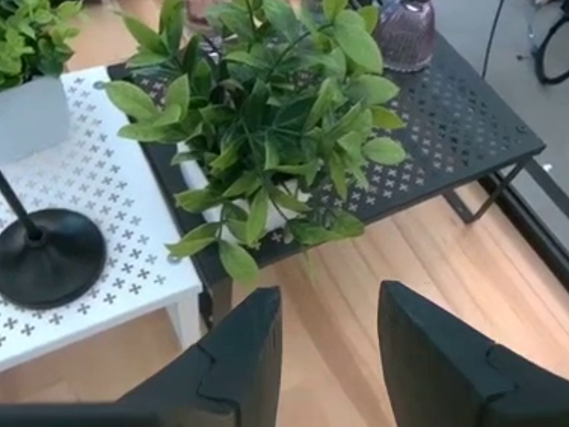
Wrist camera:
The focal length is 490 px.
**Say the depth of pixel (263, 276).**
~0.47 meters.

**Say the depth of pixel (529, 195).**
~1.71 meters.

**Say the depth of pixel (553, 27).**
~2.06 meters.

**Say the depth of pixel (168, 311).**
~0.41 meters.

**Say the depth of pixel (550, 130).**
~1.91 meters.

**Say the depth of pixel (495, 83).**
~2.02 meters.

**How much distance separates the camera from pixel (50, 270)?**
~0.29 meters.

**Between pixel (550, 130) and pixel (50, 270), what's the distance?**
~2.03 meters.

